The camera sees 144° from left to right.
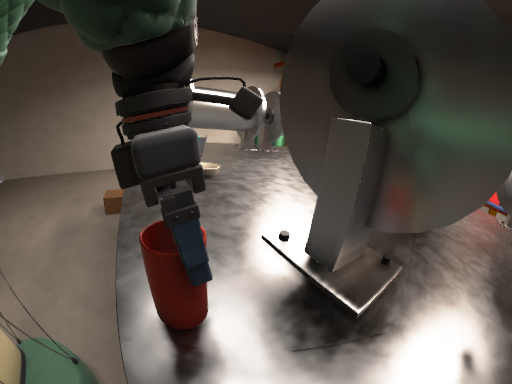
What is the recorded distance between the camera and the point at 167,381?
0.415ft

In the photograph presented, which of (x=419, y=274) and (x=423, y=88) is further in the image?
(x=419, y=274)

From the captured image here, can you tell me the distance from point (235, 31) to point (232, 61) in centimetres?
82.5

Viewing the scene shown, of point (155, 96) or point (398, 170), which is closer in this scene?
point (155, 96)

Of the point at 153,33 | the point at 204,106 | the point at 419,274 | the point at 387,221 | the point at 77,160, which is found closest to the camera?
the point at 153,33

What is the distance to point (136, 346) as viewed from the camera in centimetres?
15.5

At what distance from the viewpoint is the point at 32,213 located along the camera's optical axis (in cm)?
150.6

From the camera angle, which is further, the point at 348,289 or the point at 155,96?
the point at 348,289

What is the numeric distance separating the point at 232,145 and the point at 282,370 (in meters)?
2.199

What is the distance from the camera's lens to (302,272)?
33.0 cm

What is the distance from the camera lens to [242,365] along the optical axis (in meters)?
0.163

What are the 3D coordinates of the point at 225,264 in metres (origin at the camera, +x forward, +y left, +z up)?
(0.336, 0.053, -0.126)

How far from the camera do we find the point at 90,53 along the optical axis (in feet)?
8.556

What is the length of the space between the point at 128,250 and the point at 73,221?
2323 millimetres

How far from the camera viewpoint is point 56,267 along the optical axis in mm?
1002

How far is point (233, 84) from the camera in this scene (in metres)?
4.700

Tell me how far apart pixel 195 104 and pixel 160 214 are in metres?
1.252

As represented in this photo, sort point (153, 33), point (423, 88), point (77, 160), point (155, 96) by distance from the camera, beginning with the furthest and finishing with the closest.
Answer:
point (77, 160)
point (423, 88)
point (155, 96)
point (153, 33)

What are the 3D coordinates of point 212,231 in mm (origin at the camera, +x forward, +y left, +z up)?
(437, 96, -87)

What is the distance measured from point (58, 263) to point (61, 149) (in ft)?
11.919

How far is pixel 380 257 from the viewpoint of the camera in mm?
372

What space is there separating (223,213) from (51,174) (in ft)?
17.132

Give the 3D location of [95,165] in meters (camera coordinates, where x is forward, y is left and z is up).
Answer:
(3.569, 3.634, 0.600)
